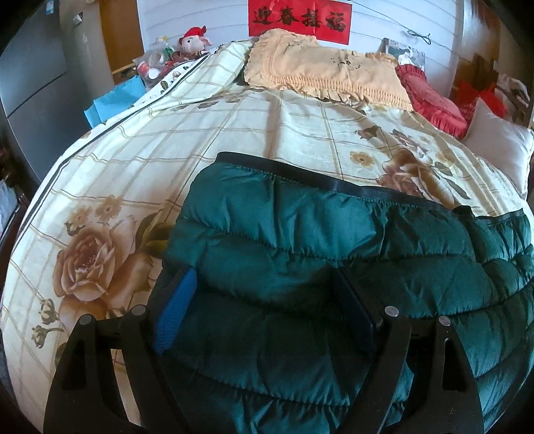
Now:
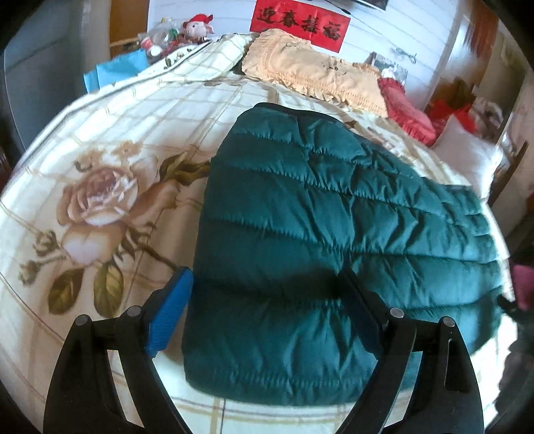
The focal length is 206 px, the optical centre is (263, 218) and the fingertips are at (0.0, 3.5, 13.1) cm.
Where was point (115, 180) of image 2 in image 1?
[97, 248]
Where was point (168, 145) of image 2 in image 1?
[146, 200]
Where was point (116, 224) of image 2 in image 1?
[98, 303]
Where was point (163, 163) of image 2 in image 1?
[139, 226]
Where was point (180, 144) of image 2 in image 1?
[159, 196]
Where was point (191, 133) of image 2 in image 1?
[173, 179]
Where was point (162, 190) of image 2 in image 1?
[134, 267]
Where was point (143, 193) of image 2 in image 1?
[119, 267]
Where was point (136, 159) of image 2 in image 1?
[115, 220]
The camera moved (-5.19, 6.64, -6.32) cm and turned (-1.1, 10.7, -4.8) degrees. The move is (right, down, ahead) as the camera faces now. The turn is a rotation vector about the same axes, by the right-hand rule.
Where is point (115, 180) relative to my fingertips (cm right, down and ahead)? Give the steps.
Same point in image 1: (97, 248)
Lens distortion: too large to triangulate
Estimated depth ≈ 21.7 cm
Right of the camera ≈ -19.5 cm
Down from the camera ≈ -5.1 cm
From the fingertips = (right, down, depth) − fingertips = (-19.5, -5.1, 21.7) − (0.0, 3.5, 13.1) = (-19.5, -8.6, 8.6) cm
Is that point where the fingertips would close? no
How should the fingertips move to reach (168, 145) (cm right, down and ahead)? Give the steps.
Same point in image 1: (146, 200)
Lens distortion: significant, but it mostly cancels in the depth
Without the rotation = (146, 200) rotated by (1.1, -10.7, 4.8) degrees = (90, 180)
Disparity in x = 90 − 168 = -78 px
Pixels from centre = 90 − 263 = -173 px
Depth = (focal length × move right − pixels from centre × move ahead) ÷ disparity = (206 × (-5.19) − (-173) × (-6.32)) ÷ (-78) = (-1069.14 − 1093.36) ÷ (-78) = -2162.5 ÷ (-78) = 27.7 cm
Right of the camera ≈ -14.7 cm
Down from the camera ≈ -11.2 cm
From the fingertips = (right, down, depth) − fingertips = (-14.7, -11.2, 27.7) − (0.0, 3.5, 13.1) = (-14.7, -14.7, 14.6) cm
Is that point where the fingertips would close? no
